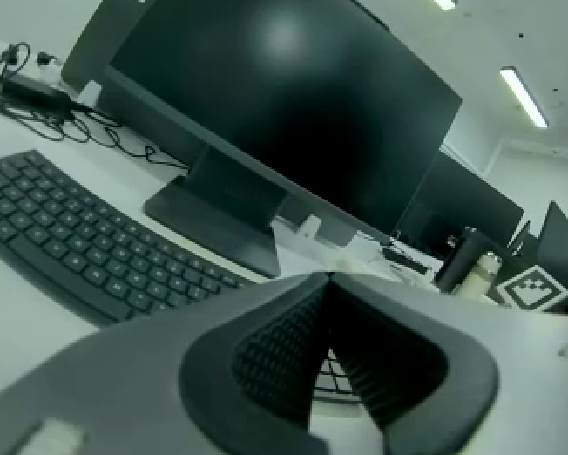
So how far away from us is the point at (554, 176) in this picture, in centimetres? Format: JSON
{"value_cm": 273.4}
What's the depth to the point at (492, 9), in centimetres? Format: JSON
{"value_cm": 167.5}
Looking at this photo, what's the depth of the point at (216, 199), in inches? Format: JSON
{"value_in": 18.2}
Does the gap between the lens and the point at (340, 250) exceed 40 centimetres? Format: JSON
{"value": true}
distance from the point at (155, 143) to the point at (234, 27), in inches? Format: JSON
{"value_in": 13.0}
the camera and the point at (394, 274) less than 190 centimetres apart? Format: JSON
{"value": true}
